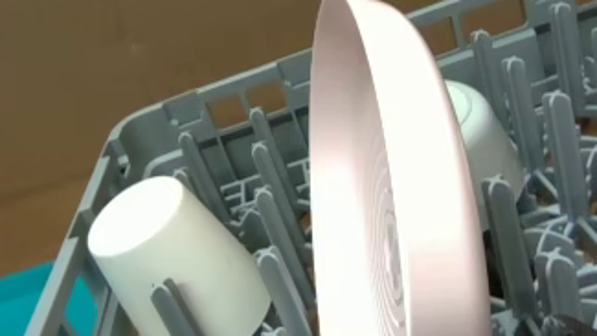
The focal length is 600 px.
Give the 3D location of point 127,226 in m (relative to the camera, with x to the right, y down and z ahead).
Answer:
(-0.083, 0.028, 0.285)

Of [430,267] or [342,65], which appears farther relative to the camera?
[342,65]

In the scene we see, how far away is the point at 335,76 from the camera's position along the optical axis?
25.8 centimetres

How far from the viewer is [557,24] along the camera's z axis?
0.408 m

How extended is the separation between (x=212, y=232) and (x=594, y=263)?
7.87 inches

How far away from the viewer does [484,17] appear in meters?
0.454

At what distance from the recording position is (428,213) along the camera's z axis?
124mm

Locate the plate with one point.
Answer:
(399, 239)

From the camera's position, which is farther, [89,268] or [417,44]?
[89,268]

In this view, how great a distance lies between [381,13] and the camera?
17.3 centimetres

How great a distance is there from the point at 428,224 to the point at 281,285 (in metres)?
0.159

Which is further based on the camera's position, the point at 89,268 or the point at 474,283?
the point at 89,268

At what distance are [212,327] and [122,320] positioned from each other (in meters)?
0.059

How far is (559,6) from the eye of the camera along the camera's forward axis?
0.397 m

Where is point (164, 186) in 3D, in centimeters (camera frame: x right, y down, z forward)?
(-6.9, 0.9, 30.4)

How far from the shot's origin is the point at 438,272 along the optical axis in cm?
12.1

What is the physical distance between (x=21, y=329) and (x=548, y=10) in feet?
1.500

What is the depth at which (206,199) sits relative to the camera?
1.444ft
